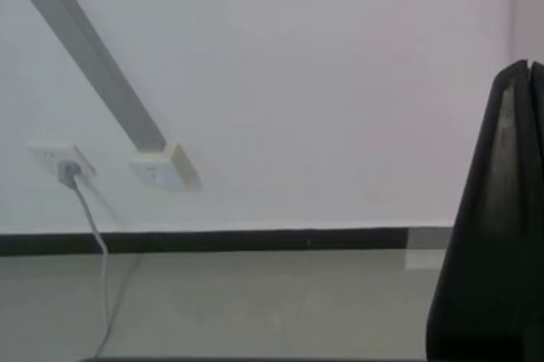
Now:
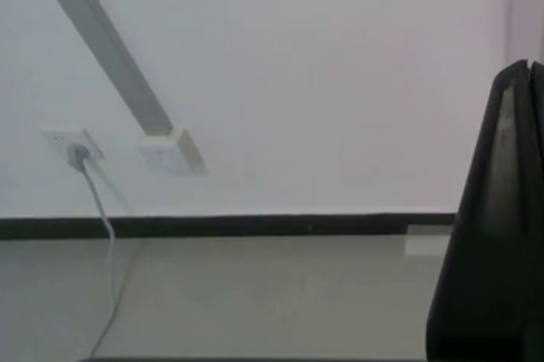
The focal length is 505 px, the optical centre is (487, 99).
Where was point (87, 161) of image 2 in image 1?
[78, 178]
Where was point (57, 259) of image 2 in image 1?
[50, 275]
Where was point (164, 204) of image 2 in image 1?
[159, 220]
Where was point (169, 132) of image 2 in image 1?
[162, 148]
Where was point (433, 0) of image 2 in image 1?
[434, 13]
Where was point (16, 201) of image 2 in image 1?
[6, 217]
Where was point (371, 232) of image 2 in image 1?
[371, 247]
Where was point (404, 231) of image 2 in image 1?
[403, 245]
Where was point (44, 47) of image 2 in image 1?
[30, 62]
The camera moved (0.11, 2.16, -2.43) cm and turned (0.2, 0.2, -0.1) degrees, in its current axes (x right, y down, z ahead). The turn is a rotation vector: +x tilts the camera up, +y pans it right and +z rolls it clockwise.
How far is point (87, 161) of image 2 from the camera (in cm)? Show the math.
Match in image 1: (78, 178)
Lens distortion: too large to triangulate
Depth ≈ 73.3 cm
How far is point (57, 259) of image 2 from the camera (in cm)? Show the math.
Match in image 1: (50, 275)
Lens distortion: too large to triangulate
Depth ≈ 82.8 cm
